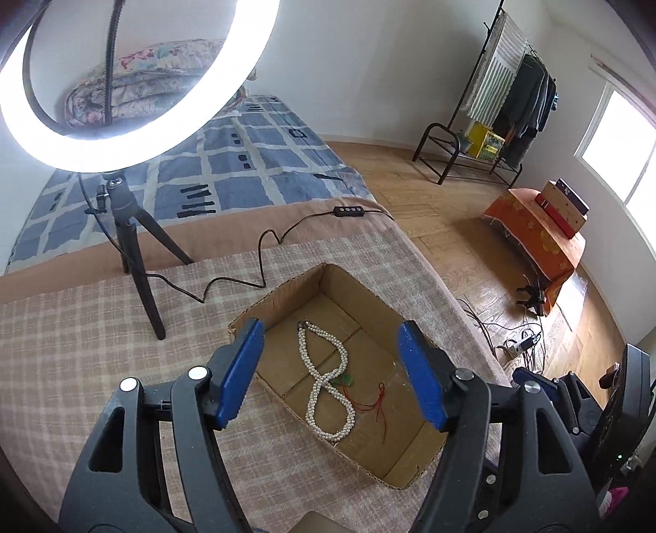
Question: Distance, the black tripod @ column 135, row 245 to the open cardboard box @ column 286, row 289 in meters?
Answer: 0.188

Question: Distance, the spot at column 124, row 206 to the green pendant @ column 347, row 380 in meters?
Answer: 0.322

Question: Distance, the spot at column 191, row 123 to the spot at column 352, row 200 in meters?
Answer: 0.436

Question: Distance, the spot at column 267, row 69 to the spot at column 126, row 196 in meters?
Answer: 1.323

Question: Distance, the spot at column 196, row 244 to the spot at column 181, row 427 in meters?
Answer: 0.379

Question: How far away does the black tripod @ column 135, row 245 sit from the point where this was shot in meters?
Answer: 0.216

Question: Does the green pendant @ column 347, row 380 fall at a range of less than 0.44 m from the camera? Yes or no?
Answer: yes

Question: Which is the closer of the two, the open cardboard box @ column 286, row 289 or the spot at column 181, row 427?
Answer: spot at column 181, row 427

